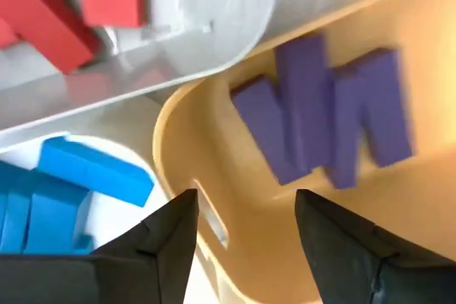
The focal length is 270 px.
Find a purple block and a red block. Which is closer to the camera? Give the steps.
Purple block: pixel (304, 72), depth ≈ 15.7 cm
Red block: pixel (48, 24), depth ≈ 13.4 cm
Compare the depths: 13.4 < 15.7
Closer: red block
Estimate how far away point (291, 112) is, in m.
0.168
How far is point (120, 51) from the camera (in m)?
0.154
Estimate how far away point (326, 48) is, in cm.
15.5
